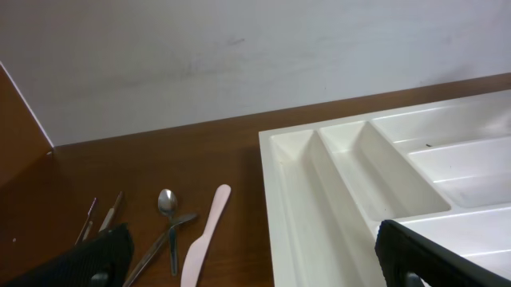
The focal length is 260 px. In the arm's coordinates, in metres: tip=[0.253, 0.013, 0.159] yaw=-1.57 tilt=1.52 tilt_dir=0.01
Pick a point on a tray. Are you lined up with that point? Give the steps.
Tray: at (407, 164)
Where the gripper would land if it went straight down: below the picture
Error right in the picture ≈ 0.164 m
Error up in the picture ≈ 0.195 m
Picture right, in the arm's axes = (cos(yaw), sin(yaw)) = (cos(-1.57), sin(-1.57)) = (0.001, -1.000)
Picture up, in the arm's axes = (-sin(yaw), cos(yaw)) = (1.000, 0.001)
Move = error right × picture right + error up × picture up = 0.164 × (0.001, -1.000) + 0.195 × (1.000, 0.001) = (0.195, -0.164) m
New position = tip + move = (0.253, 0.013) + (0.195, -0.164) = (0.448, -0.151) m
Length of the move = √(0.195² + (-0.164)²) = 0.255 m
Lined up (within 0.02 m)? 0.255 ≥ 0.02, so no
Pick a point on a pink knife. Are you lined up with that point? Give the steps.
Pink knife: at (196, 254)
Where the gripper would land if it went straight down: below the picture
Error right in the picture ≈ -0.099 m
Error up in the picture ≈ 0.132 m
Picture right, in the arm's axes = (cos(yaw), sin(yaw)) = (cos(-1.57), sin(-1.57)) = (0.001, -1.000)
Picture up, in the arm's axes = (-sin(yaw), cos(yaw)) = (1.000, 0.001)
Move = error right × picture right + error up × picture up = -0.099 × (0.001, -1.000) + 0.132 × (1.000, 0.001) = (0.132, 0.099) m
New position = tip + move = (0.253, 0.013) + (0.132, 0.099) = (0.385, 0.112) m
Length of the move = √(0.132² + 0.099²) = 0.165 m
Lined up (within 0.02 m)? 0.165 ≥ 0.02, so no
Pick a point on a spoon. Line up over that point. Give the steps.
Spoon: at (168, 200)
Where the gripper would land if it went straight down: below the picture
Error right in the picture ≈ -0.153 m
Error up in the picture ≈ 0.215 m
Picture right, in the arm's axes = (cos(yaw), sin(yaw)) = (cos(-1.57), sin(-1.57)) = (0.001, -1.000)
Picture up, in the arm's axes = (-sin(yaw), cos(yaw)) = (1.000, 0.001)
Move = error right × picture right + error up × picture up = -0.153 × (0.001, -1.000) + 0.215 × (1.000, 0.001) = (0.215, 0.153) m
New position = tip + move = (0.253, 0.013) + (0.215, 0.153) = (0.468, 0.166) m
Length of the move = √(0.215² + 0.153²) = 0.264 m
Lined up before moving (within 0.02 m)? 0.264 ≥ 0.02, so no
